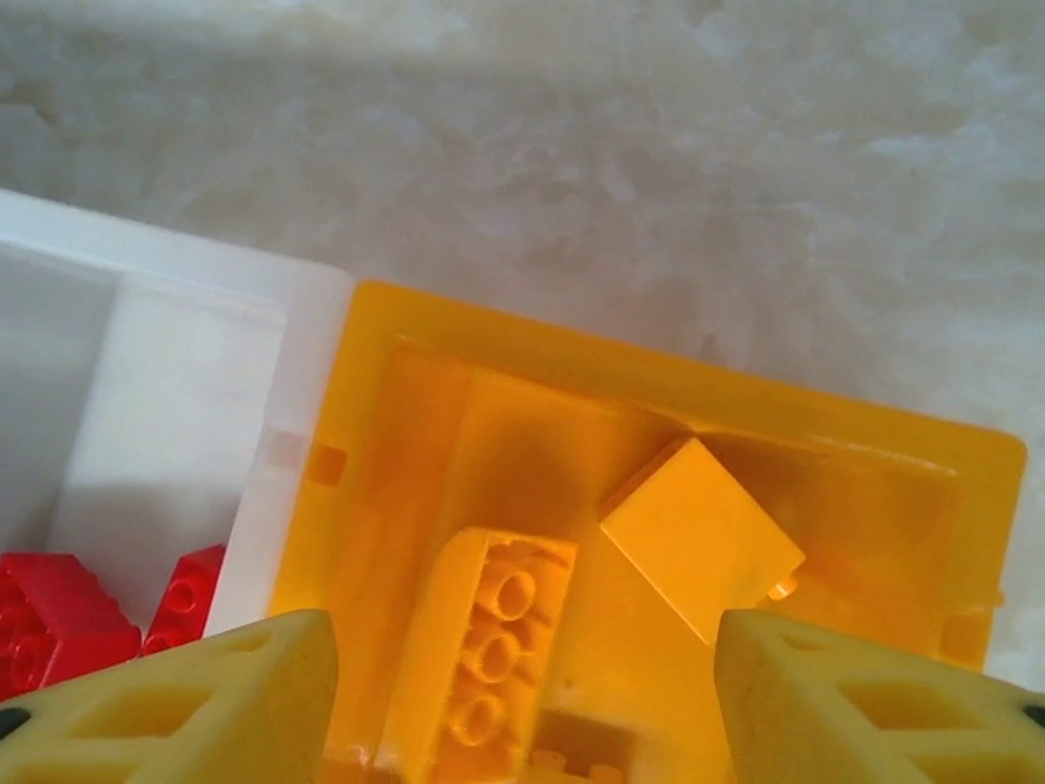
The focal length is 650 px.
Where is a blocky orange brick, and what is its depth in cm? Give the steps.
Pixel: (702, 536)
Edge pixels: (645, 477), (757, 603)
Size in pixels = sqrt((757 - 645)**2 + (603 - 477)**2) = 169 px
Physical size ~ 3.9 cm
Distance from the camera = focal length * physical size / size in pixels = 650 * 3.9 / 169 = 15.0 cm
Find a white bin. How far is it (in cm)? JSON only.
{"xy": [164, 392], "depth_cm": 20.2}
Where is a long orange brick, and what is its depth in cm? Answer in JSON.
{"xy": [490, 645], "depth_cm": 15.0}
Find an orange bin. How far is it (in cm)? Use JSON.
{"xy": [376, 490], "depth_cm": 13.0}
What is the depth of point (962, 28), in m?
0.18
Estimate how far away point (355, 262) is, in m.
0.20
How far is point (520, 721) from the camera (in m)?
0.15
